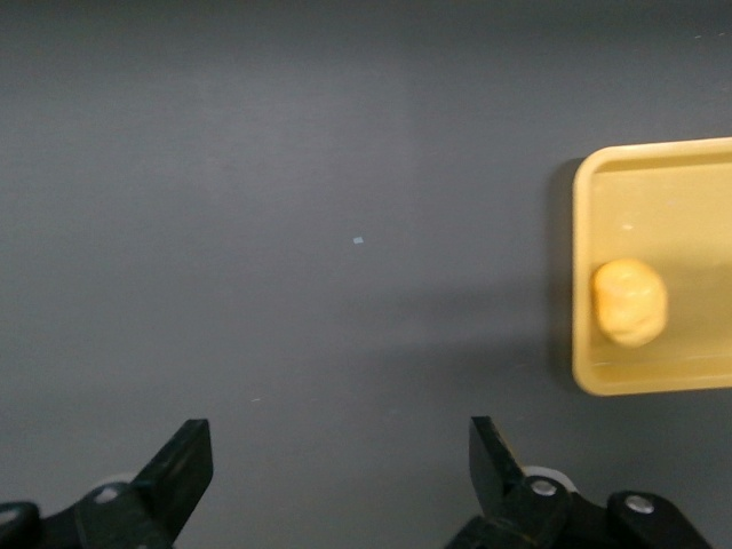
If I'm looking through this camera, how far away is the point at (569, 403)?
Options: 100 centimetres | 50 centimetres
50 centimetres
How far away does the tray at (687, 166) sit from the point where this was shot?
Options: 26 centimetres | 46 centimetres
46 centimetres
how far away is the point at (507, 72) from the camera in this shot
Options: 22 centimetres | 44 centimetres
44 centimetres
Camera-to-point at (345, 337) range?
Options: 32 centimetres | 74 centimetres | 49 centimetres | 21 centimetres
49 centimetres
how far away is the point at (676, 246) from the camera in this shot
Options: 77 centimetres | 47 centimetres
47 centimetres
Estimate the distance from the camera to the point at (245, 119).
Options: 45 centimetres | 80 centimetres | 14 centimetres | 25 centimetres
45 centimetres
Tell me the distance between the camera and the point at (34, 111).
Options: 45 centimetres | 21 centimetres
45 centimetres
